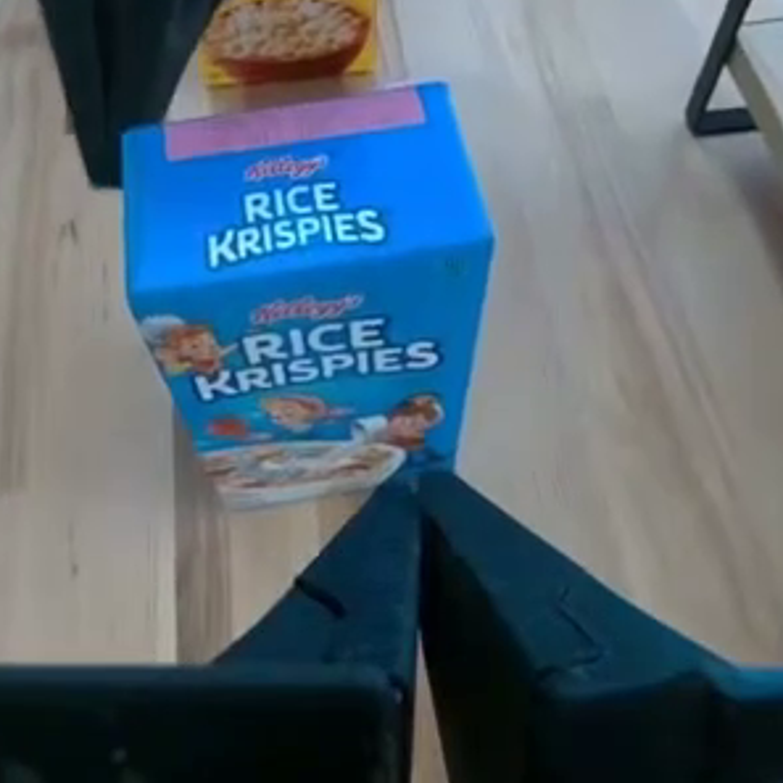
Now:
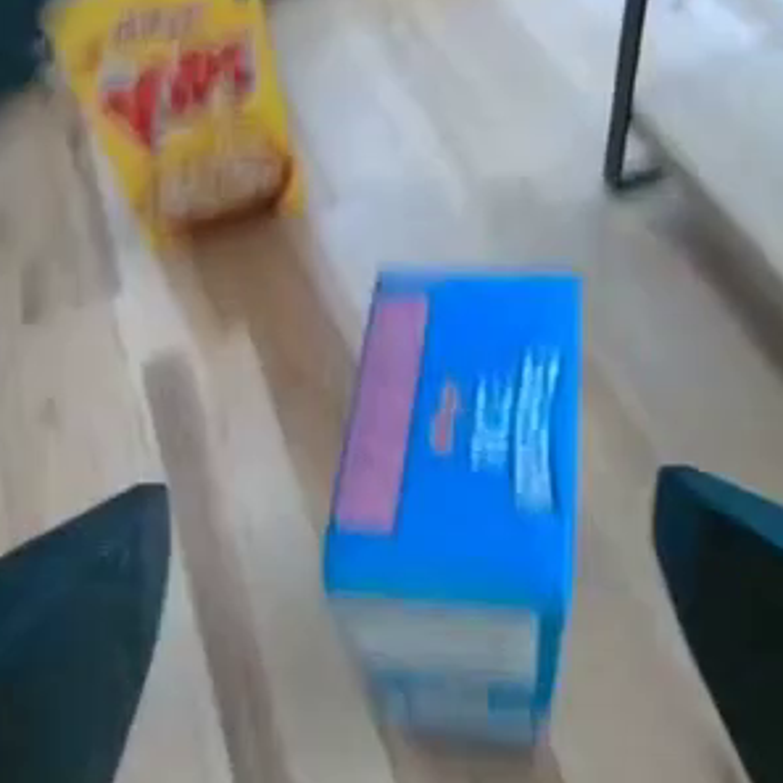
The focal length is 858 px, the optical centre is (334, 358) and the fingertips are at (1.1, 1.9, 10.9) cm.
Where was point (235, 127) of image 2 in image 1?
out of view
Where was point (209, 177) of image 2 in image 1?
[281, 23]
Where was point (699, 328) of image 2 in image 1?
[746, 284]
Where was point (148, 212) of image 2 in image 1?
[212, 47]
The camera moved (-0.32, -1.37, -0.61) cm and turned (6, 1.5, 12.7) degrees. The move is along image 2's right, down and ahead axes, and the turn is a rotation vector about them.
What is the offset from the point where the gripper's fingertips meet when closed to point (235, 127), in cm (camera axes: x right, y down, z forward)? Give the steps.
Same point in image 1: out of view, so can't triangulate
Depth by eye ≈ 33.2 cm
Right of the camera = (x - centre x) * depth / focal length = (235 - 334) * 33.2 / 858 = -3.8 cm
Down from the camera = (y - centre y) * depth / focal length = (127 - 358) * 33.2 / 858 = -8.9 cm
Offset = (right, down, depth) - fingertips = (-3.8, -8.9, 33.2) - (1.1, 1.9, 10.9) = (-4.9, -10.8, 22.3) cm
Is that point where the fingertips would close? no
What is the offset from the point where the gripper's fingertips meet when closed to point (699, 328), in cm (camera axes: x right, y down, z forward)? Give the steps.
Same point in image 1: (746, 284)
Lens distortion: small
With the camera's turn undone = (746, 284) rotated by (-6, -1.5, -12.7) degrees = (699, 289)
Shift in y = 289 - 328 = -39 px
Pixels from centre = 289 - 358 = -69 px
Depth = (focal length * move down - pixels from centre * move ahead) / shift = (858 * (-1.37) - (-69) * (-0.61)) / (-39) = (-1175.46 - 42.09) / (-39) = -1217.55 / (-39) = 31.2 cm
Right of the camera = (x - centre x) * depth / focal length = (699 - 334) * 31.2 / 858 = 13.3 cm
Down from the camera = (y - centre y) * depth / focal length = (328 - 358) * 31.2 / 858 = -1.1 cm
Offset = (right, down, depth) - fingertips = (13.3, -1.1, 31.2) - (1.1, 1.9, 10.9) = (12.2, -3.0, 20.3) cm
Is that point where the fingertips would close? no
